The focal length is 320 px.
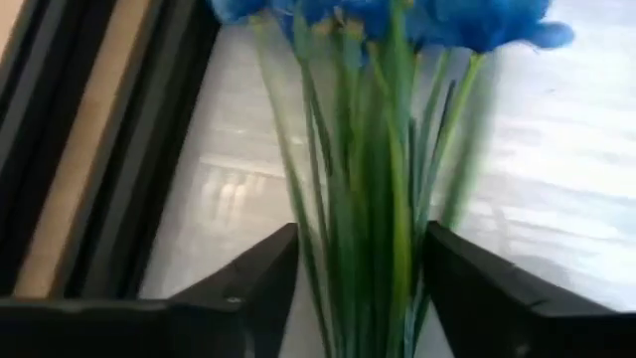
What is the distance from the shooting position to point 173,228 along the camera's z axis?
12.0 centimetres

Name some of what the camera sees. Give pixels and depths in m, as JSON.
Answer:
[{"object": "stems", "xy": [363, 239], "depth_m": 0.105}]

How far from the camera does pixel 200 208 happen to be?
12.0 cm

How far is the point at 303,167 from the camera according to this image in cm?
11.5

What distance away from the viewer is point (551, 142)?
10.2 cm

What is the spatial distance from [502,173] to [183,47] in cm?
12.1

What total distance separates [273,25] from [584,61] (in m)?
0.108

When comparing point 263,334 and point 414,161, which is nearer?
point 263,334

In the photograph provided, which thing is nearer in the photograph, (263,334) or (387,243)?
(263,334)

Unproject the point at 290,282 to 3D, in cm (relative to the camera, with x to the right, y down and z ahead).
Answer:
(-0.9, 3.1, 10.0)

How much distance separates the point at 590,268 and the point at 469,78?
69 mm

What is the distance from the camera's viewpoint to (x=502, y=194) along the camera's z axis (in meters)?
0.103

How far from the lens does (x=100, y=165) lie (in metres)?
0.115

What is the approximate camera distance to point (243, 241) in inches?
4.50

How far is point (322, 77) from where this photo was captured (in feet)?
0.379

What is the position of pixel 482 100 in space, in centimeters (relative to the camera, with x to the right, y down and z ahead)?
(5.5, -2.8, 10.8)

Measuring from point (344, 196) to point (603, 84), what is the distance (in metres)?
0.089
